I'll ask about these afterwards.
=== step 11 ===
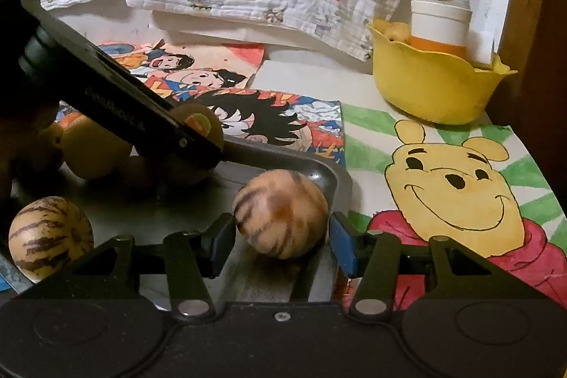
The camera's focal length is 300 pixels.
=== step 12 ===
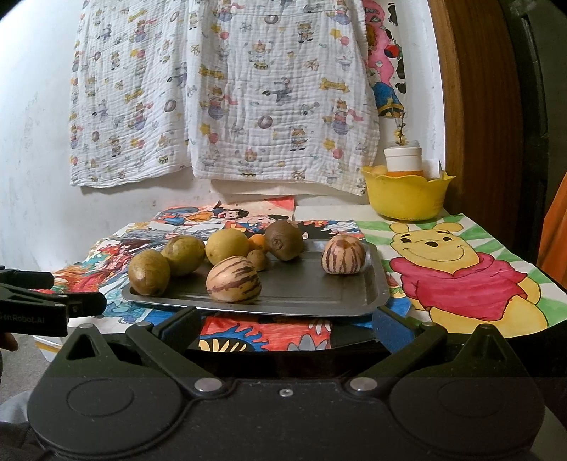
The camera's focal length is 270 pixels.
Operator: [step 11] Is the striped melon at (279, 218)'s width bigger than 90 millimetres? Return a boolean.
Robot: false
